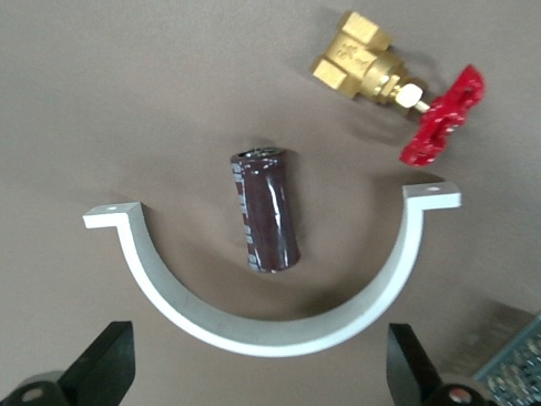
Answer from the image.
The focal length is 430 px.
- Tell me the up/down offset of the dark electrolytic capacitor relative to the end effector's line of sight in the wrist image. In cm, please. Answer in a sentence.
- The dark electrolytic capacitor is 4.4 cm up.
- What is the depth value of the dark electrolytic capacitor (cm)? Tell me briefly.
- 21.7 cm, roughly.
